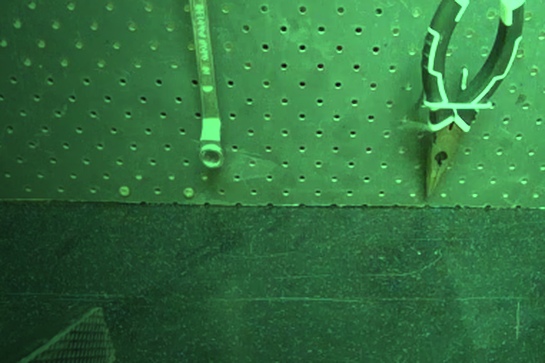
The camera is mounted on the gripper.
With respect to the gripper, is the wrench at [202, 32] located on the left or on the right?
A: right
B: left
B
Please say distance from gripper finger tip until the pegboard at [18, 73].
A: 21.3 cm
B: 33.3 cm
B
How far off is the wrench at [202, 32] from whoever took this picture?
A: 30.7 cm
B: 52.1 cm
A
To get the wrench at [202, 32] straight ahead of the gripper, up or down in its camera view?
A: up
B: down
A
